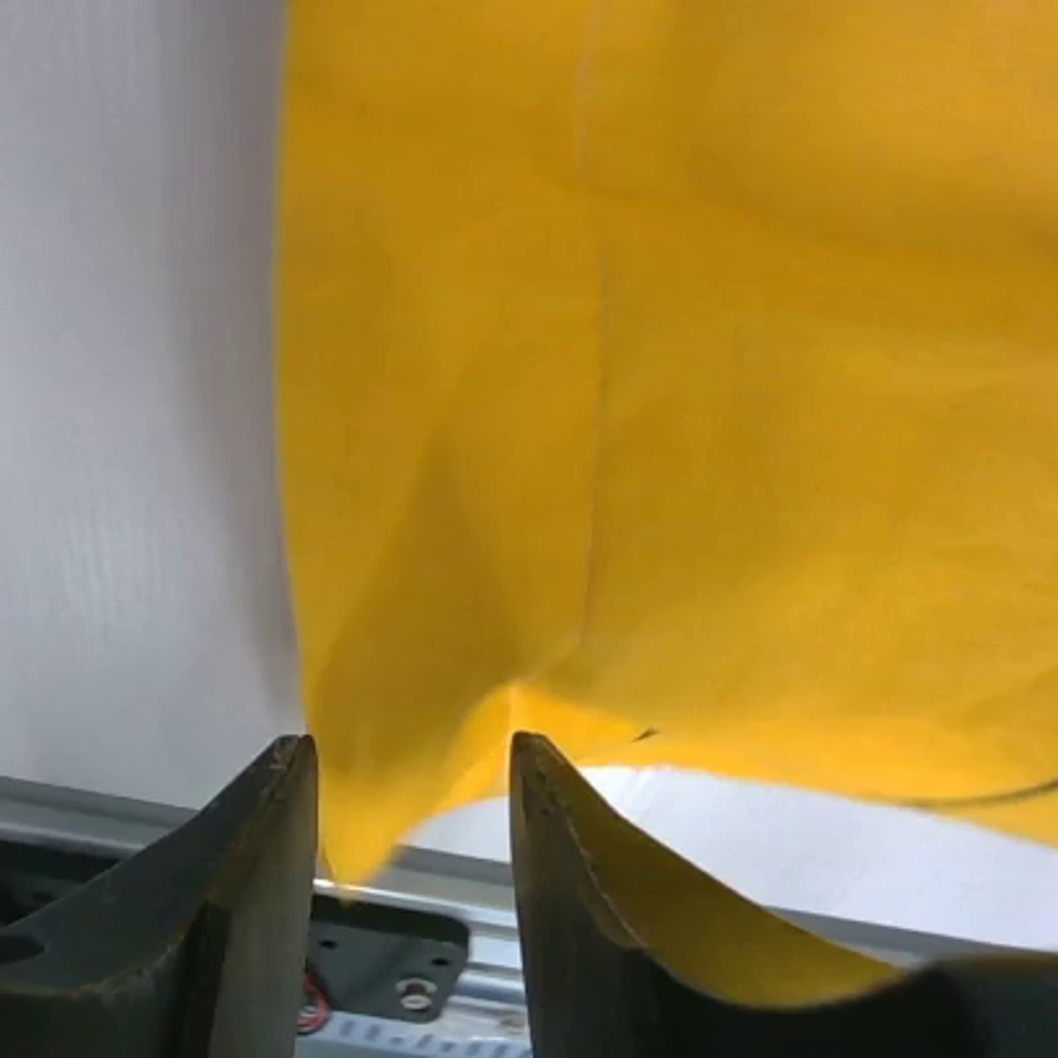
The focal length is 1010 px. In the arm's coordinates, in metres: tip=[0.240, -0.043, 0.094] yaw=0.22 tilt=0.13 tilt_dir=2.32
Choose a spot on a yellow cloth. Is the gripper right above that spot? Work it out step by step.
Yellow cloth: at (748, 355)
Spot straight below the gripper: (432, 512)
Error right in the image ~ 0.052 m
Error up in the image ~ 0.031 m
Image right, in the arm's axes = (cos(yaw), sin(yaw)) = (cos(0.22), sin(0.22)) = (0.976, 0.218)
Image up, in the arm's axes = (-sin(yaw), cos(yaw)) = (-0.218, 0.976)
Move = error right * image right + error up * image up = 0.052 * (0.976, 0.218) + 0.031 * (-0.218, 0.976) = (0.044, 0.042) m
Target = tip + move = (0.240, -0.043) + (0.044, 0.042) = (0.284, -0.001) m
Length of the move = sqrt(0.044**2 + 0.042**2) = 0.061 m
Lined up (within 0.02 m)? 0.061 >= 0.02, so no
